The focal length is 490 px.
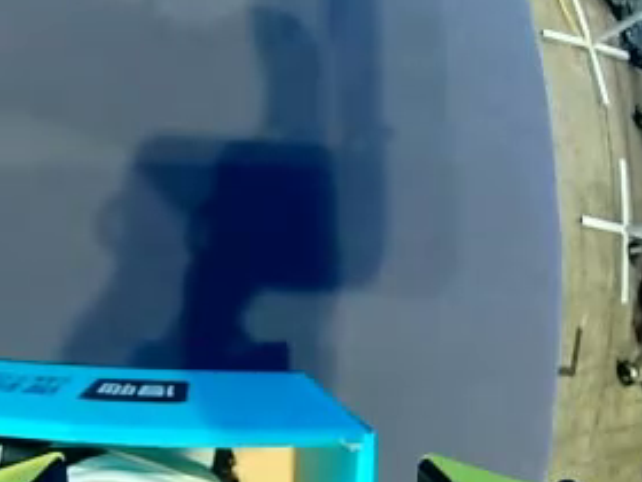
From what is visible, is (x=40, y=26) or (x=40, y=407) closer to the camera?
(x=40, y=407)

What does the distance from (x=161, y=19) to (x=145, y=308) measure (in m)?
0.221

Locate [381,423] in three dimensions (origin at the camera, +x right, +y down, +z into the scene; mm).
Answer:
(49, 136, 346)

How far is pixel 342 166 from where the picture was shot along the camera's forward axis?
14.05 inches

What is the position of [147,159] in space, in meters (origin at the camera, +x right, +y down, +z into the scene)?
(-0.120, -0.059, 0.323)

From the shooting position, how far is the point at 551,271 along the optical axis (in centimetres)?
39.6

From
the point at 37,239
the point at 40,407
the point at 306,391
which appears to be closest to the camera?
the point at 40,407

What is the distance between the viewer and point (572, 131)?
1365 millimetres

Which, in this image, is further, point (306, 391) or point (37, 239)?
point (37, 239)

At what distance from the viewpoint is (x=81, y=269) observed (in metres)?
0.304

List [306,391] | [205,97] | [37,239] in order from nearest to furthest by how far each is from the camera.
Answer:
1. [306,391]
2. [37,239]
3. [205,97]

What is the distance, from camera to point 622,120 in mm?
1445

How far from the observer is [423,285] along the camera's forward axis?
363mm

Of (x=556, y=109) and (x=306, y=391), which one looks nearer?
(x=306, y=391)

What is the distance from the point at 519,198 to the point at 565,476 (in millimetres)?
1305

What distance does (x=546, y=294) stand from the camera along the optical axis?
0.393 m

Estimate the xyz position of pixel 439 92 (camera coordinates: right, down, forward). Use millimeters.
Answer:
(100, -123, 384)

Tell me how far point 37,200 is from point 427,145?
11.70 inches

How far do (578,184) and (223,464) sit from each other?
55.72 inches

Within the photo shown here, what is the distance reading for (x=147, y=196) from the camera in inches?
12.63

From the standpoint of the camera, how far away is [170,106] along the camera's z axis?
330mm

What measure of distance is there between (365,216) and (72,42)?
262 millimetres

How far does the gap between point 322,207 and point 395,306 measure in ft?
0.297
